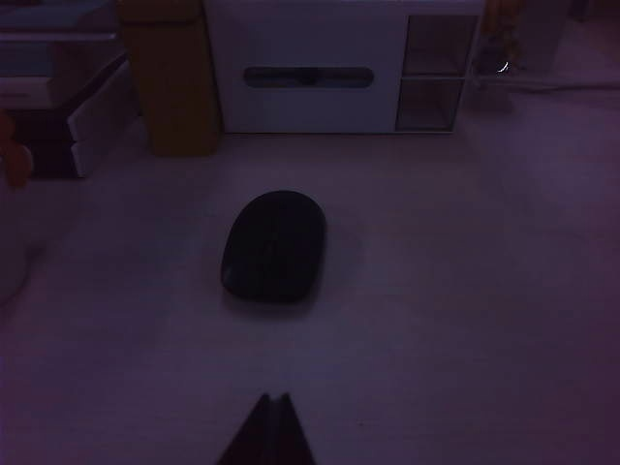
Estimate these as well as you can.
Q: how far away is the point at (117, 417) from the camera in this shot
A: The camera is 21.4 cm from the point at (117, 417).
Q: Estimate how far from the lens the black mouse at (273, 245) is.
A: Roughly 27.2 cm from the viewpoint.
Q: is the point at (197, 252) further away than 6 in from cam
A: Yes.
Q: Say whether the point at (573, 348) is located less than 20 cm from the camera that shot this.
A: No.
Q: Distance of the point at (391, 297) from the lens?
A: Approximately 27.4 cm.
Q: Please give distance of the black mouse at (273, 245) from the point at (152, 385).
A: Straight line: 10.1 cm.
